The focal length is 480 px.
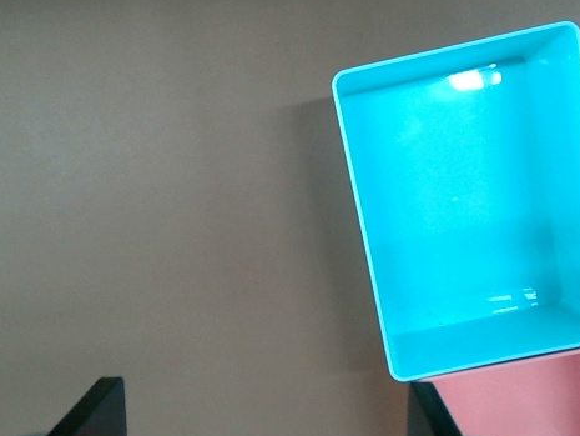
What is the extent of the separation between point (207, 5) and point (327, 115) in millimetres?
190

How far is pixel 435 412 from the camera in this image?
12.5cm

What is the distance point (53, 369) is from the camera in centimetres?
62.0

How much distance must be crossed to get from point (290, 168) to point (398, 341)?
0.245 m

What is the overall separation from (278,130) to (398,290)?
9.49 inches

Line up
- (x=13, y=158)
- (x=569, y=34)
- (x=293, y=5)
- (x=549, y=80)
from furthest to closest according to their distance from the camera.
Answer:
(x=13, y=158), (x=293, y=5), (x=549, y=80), (x=569, y=34)

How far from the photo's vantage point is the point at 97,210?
23.48 inches

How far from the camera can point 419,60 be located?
0.471 meters

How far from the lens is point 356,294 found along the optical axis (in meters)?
0.589

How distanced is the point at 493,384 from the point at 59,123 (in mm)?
619

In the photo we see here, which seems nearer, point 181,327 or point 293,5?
point 293,5

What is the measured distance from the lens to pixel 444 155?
56.6 cm

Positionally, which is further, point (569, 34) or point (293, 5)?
point (293, 5)

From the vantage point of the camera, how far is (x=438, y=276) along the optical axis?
58.2cm

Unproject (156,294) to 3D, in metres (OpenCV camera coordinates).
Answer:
(-0.165, 0.094, 0.603)

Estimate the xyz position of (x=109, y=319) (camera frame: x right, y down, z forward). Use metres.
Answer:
(-0.226, 0.127, 0.610)

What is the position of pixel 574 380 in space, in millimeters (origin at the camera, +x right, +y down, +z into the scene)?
(349, 199, 580)

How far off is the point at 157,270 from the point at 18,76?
0.942 feet

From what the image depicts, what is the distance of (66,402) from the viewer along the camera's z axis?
0.624 metres

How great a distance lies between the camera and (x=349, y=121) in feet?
1.861

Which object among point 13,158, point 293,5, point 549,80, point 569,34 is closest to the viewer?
point 569,34

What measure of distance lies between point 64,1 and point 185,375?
0.475 meters

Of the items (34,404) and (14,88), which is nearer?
(14,88)
